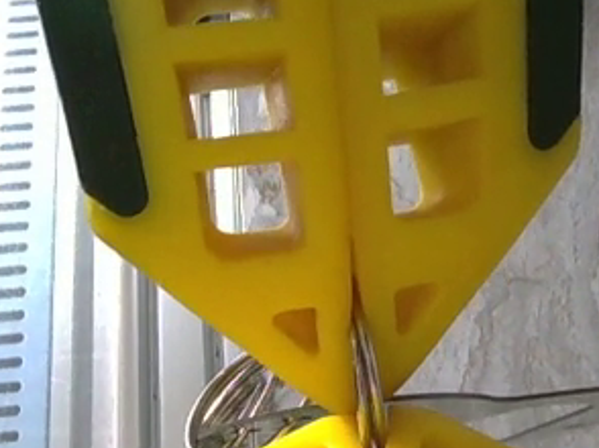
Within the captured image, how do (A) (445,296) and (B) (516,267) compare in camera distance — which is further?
(B) (516,267)

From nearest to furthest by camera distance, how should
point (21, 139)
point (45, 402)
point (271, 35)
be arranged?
point (271, 35), point (45, 402), point (21, 139)

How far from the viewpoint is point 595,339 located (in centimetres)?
37.3

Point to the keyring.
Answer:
[365, 377]

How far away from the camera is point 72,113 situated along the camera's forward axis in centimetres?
7.4

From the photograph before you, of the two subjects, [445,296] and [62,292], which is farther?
[62,292]

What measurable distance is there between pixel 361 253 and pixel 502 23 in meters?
0.027

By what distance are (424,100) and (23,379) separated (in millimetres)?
342

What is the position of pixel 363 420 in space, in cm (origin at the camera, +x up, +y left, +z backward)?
(-2.1, -0.7, -8.7)

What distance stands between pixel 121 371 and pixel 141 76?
12.70 inches

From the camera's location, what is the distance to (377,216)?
0.267ft

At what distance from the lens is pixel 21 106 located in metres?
0.424

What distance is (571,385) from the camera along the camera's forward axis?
367 millimetres

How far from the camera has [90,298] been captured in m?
0.390

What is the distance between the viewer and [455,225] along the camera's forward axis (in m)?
0.083

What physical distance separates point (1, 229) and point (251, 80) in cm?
35.3

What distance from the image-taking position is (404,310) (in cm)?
8.9

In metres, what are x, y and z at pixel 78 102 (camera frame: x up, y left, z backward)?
(0.011, 0.020, -0.074)

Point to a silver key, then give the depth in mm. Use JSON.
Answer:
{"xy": [585, 408], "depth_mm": 363}
